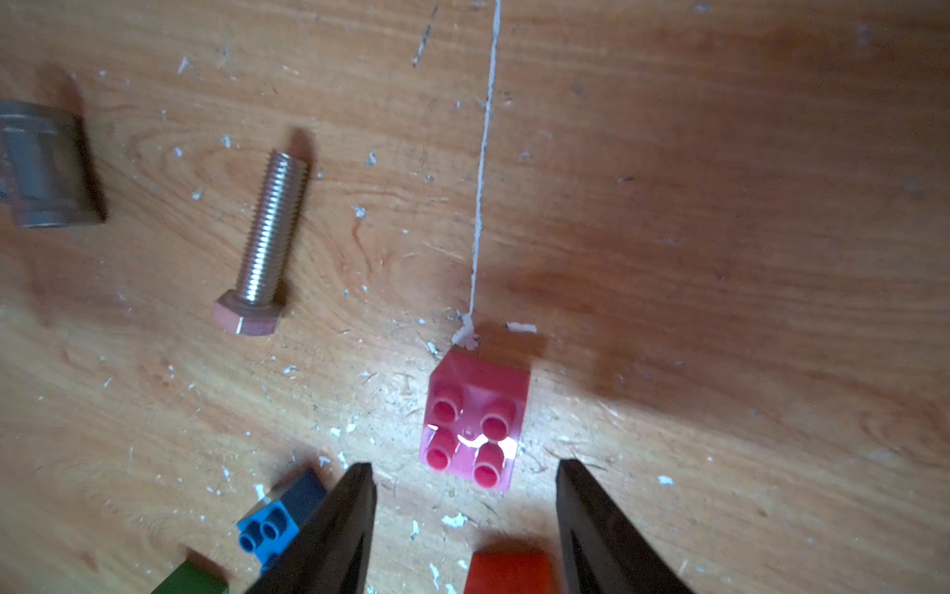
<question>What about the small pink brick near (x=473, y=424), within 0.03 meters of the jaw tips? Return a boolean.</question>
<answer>True</answer>
